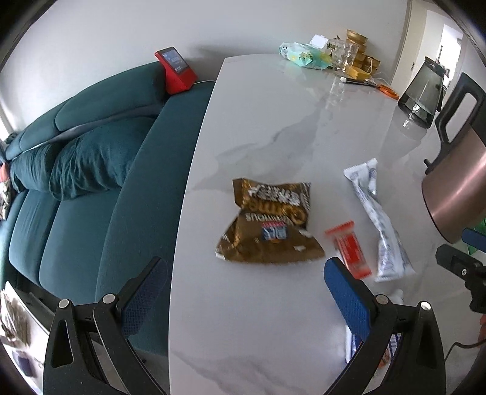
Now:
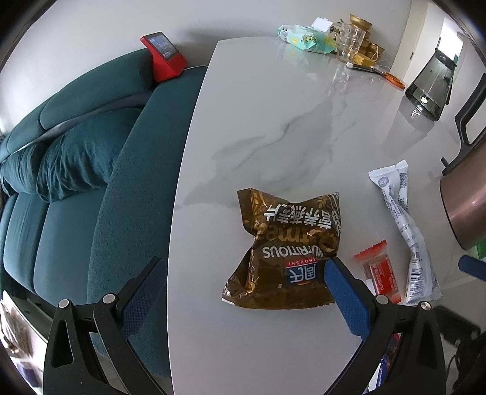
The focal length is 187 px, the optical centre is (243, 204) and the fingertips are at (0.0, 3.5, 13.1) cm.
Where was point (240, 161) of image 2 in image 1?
[237, 160]
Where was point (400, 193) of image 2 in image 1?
[369, 185]
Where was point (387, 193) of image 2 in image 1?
[356, 184]
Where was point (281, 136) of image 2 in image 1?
[271, 142]
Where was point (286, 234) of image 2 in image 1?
[264, 207]
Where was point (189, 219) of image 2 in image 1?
[196, 200]
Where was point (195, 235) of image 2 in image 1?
[199, 211]
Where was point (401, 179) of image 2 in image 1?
[369, 173]
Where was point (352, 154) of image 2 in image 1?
[331, 155]
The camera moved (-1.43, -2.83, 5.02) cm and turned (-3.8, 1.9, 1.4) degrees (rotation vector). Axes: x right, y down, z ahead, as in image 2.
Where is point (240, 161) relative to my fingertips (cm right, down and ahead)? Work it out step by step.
Match in image 1: (237, 160)
Lens distortion: small
With the camera's turn undone = (237, 160) rotated by (3.8, -1.9, -1.4) degrees = (229, 147)
Disparity in y = 147 - 161 = -14 px
Pixels from centre = 147 - 204 = -57 px
Depth = (focal length * move down - pixels from centre * move ahead) / disparity = (187 * (-2.83) - (-57) * 5.02) / (-14) = (-529.21 - (-286.14)) / (-14) = -243.07 / (-14) = 17.4 cm
Right of the camera = (x - centre x) * depth / focal length = (240 - 243) * 17.4 / 187 = -0.3 cm
Down from the camera = (y - centre y) * depth / focal length = (161 - 204) * 17.4 / 187 = -4.0 cm
Offset = (right, down, depth) - fingertips = (-0.3, -4.0, 17.4) - (0.0, 3.5, 13.1) = (-0.3, -7.5, 4.3) cm
Between the fingers? no
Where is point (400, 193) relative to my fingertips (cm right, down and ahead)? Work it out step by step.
Match in image 1: (369, 185)
Lens distortion: too large to triangulate
Estimated depth: about 14.2 cm
Right of the camera: about 16.2 cm
Down from the camera: about -1.2 cm
Offset = (right, down, depth) - fingertips = (16.2, -1.2, 14.2) - (0.0, 3.5, 13.1) = (16.2, -4.7, 1.1) cm
Between the fingers? no
